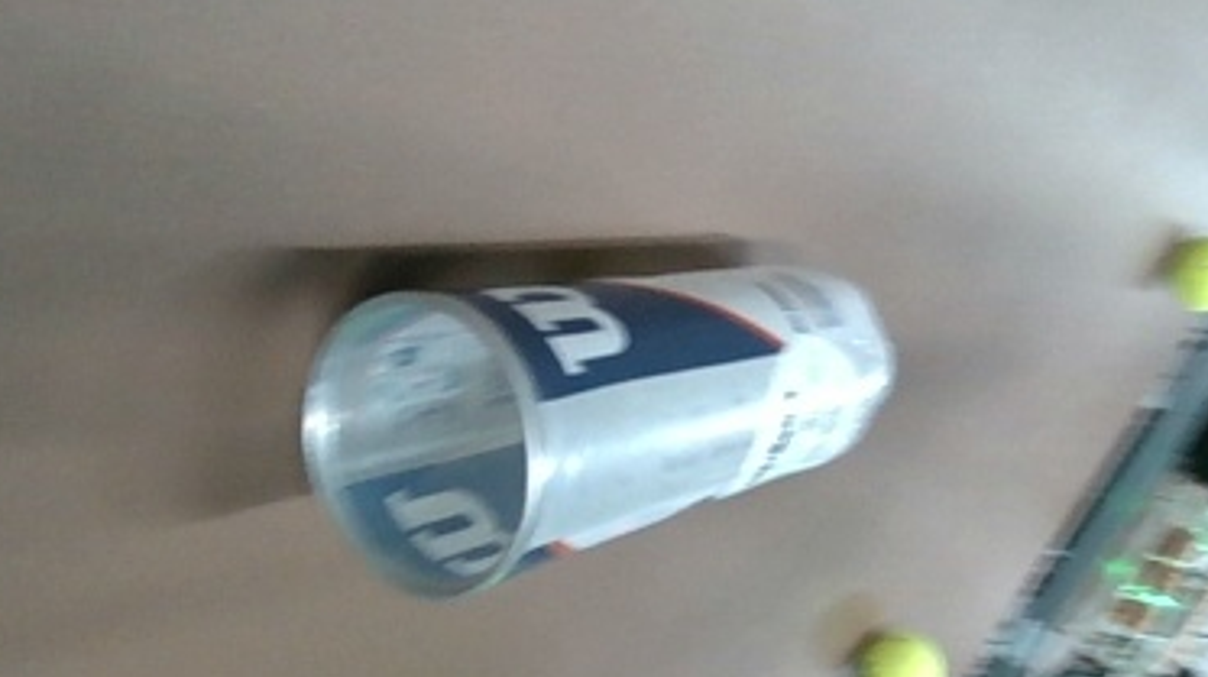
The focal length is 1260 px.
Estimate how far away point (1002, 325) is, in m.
0.80
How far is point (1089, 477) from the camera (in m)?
1.48
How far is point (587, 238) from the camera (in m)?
0.38
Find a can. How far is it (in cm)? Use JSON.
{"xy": [438, 432], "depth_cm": 33.4}
